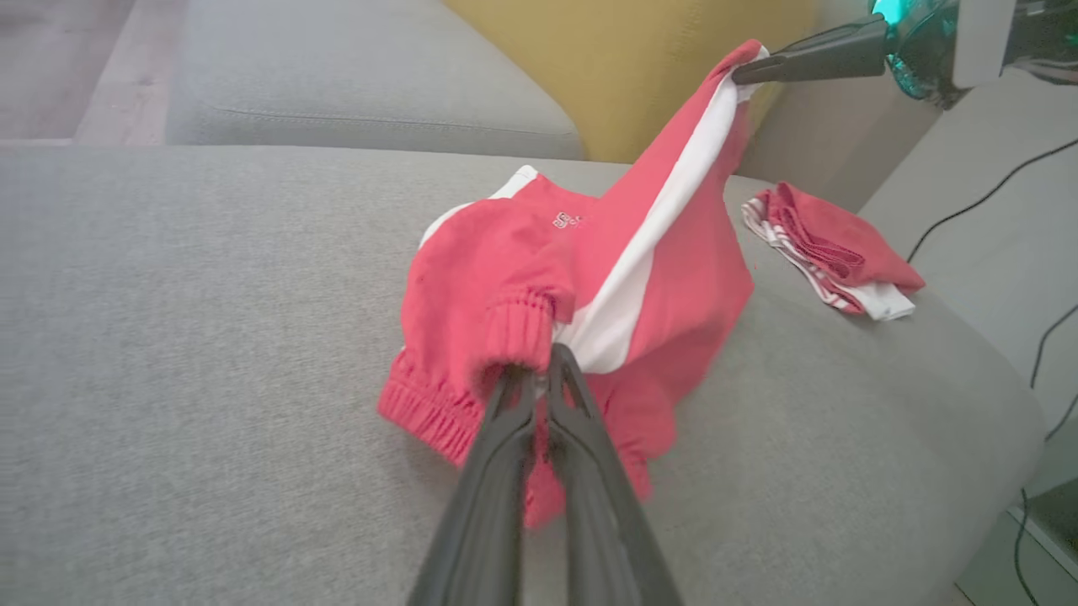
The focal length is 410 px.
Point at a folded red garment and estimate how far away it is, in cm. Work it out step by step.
Pixel: (829, 253)
Opposite edges: (771, 189), (901, 316)
Apparent size = sqrt((901 - 771)^2 + (316 - 189)^2) = 182 px
Physical size ≈ 18.2 cm
Depth = focal length * physical size / apparent size = 410 * 18.2 / 182 = 41.0 cm
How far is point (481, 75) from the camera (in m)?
0.633
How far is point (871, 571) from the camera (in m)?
0.224
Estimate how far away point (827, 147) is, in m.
0.692
